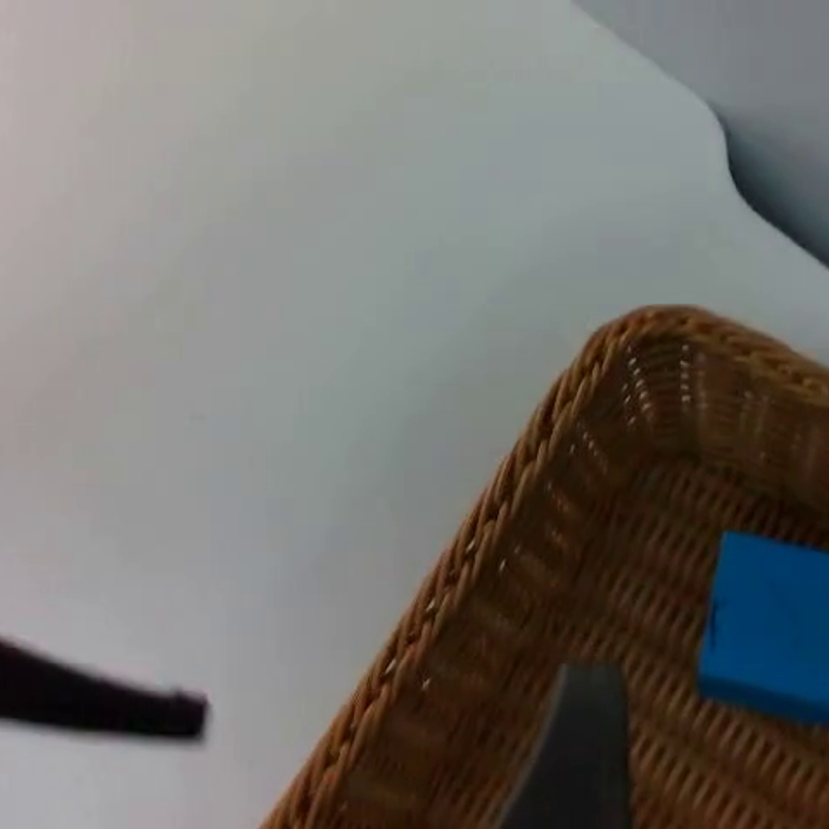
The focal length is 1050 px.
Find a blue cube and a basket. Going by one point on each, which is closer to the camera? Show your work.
Blue cube: at (786, 620), depth ≈ 34.4 cm
Basket: at (686, 430), depth ≈ 41.6 cm
Comparison: 34.4 < 41.6
Answer: blue cube
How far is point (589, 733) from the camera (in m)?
0.097
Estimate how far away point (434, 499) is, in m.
0.439
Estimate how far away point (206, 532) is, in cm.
44.5
